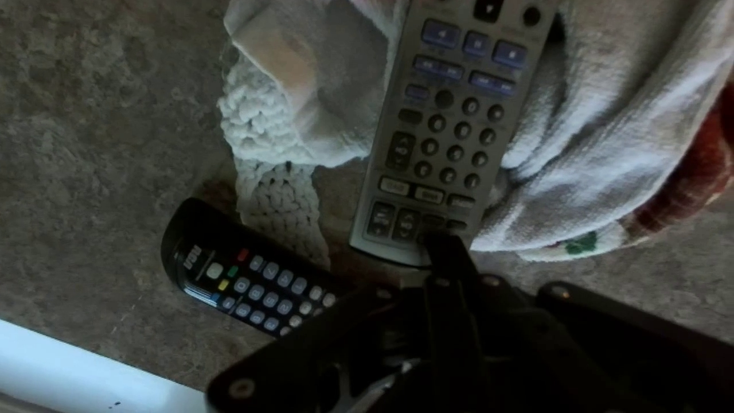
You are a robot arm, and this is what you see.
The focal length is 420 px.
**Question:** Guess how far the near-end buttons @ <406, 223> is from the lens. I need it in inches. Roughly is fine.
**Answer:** 6 in

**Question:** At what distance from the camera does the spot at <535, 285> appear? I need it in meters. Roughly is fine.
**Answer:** 0.26 m

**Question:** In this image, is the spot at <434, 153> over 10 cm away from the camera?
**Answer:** yes

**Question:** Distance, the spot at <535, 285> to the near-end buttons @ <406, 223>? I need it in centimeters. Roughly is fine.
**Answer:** 14 cm

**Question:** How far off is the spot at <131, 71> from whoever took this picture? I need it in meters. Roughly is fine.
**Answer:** 0.20 m

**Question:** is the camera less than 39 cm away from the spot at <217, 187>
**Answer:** yes

